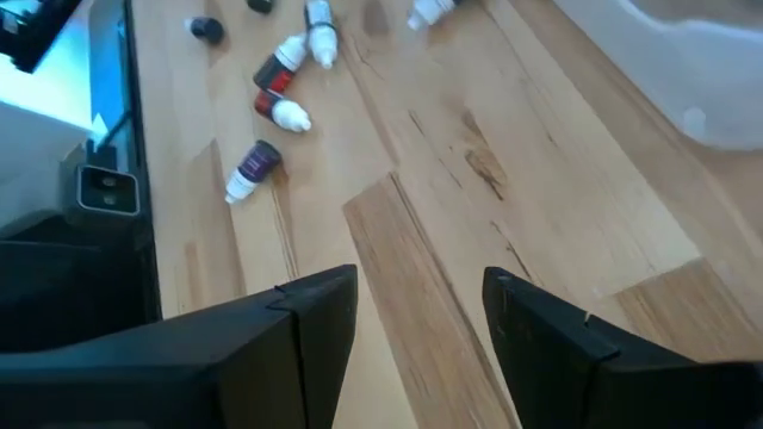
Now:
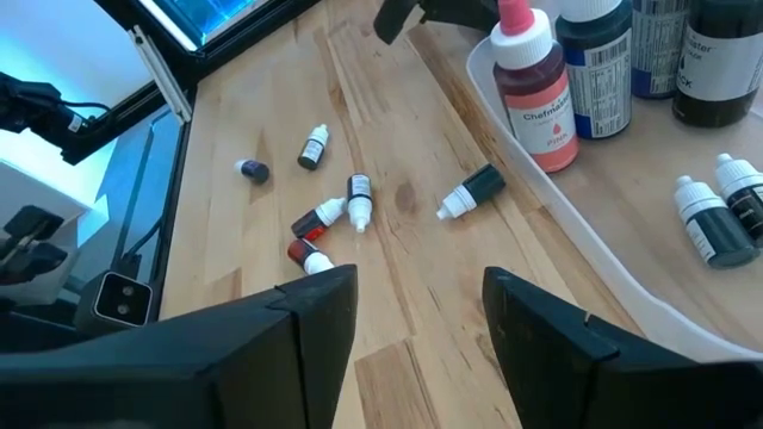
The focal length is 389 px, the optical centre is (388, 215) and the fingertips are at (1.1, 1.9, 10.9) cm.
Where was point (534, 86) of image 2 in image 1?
out of view
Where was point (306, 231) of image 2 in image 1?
[270, 80]
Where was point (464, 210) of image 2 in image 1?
[440, 12]
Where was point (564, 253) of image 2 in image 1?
[563, 34]
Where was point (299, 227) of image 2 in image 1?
[262, 77]
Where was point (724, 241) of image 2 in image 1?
out of view
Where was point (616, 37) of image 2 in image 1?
out of view
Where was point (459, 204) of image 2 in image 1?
[434, 5]
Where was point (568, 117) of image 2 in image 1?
out of view
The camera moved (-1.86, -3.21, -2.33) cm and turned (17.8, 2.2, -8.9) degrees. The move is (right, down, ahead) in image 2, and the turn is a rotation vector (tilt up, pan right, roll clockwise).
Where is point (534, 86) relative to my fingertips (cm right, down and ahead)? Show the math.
Same point in image 1: out of view, so can't triangulate
Depth: about 19.2 cm
Right of the camera = (x - centre x) * depth / focal length = (534 - 388) * 19.2 / 389 = 7.2 cm
Down from the camera = (y - centre y) * depth / focal length = (86 - 215) * 19.2 / 389 = -6.4 cm
Offset = (right, down, depth) - fingertips = (7.2, -6.4, 19.2) - (1.1, 1.9, 10.9) = (6.1, -8.3, 8.3) cm
Would the fingertips close on that exact spot? no
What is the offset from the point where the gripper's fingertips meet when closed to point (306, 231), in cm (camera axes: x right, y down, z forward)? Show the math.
Same point in image 1: (270, 80)
Lens distortion: small
Corrected for the turn = (270, 80) rotated by (-17.8, -2.2, 8.9) degrees = (274, 188)
Parallax in y = 188 - 231 = -43 px
Pixels from centre = 188 - 215 = -27 px
Depth = (focal length * move down - pixels from centre * move ahead) / parallax = (389 * (-3.21) - (-27) * (-2.33)) / (-43) = (-1248.69 - 62.91) / (-43) = -1311.6 / (-43) = 30.5 cm
Right of the camera = (x - centre x) * depth / focal length = (306 - 388) * 30.5 / 389 = -6.4 cm
Down from the camera = (y - centre y) * depth / focal length = (231 - 215) * 30.5 / 389 = 1.3 cm
Offset = (right, down, depth) - fingertips = (-6.4, 1.3, 30.5) - (1.1, 1.9, 10.9) = (-7.5, -0.6, 19.6) cm
Would the fingertips close on that exact spot? no
